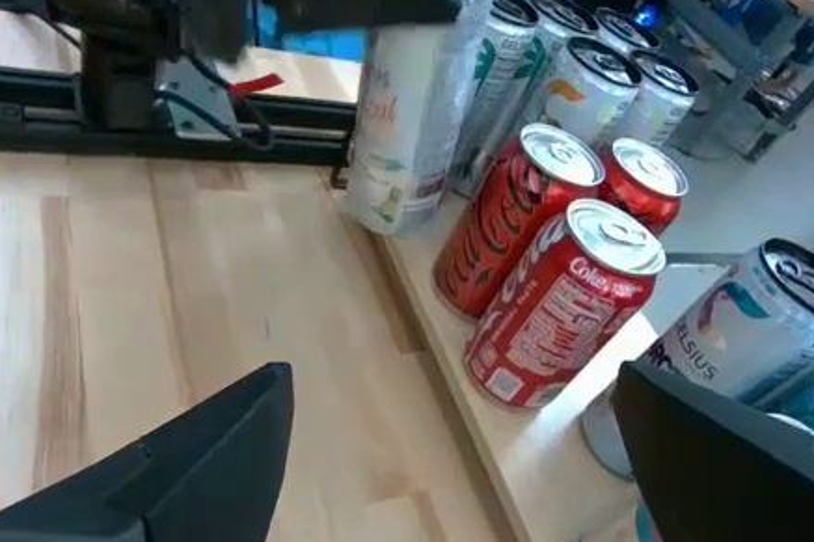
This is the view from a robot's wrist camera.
When the tall can at (x=418, y=71) and the red cola can at (x=578, y=285) are slid together sideways, which edge of the red cola can at (x=578, y=285) makes contact, right or left?
left
Reading across the image the way English is read, which one comes later, the red cola can at (x=578, y=285) or the tall can at (x=418, y=71)?
the red cola can
A curtain is raised over the photo from its bottom edge. Which of the red cola can at (x=578, y=285) or the tall can at (x=418, y=71) gets covered first?
the red cola can
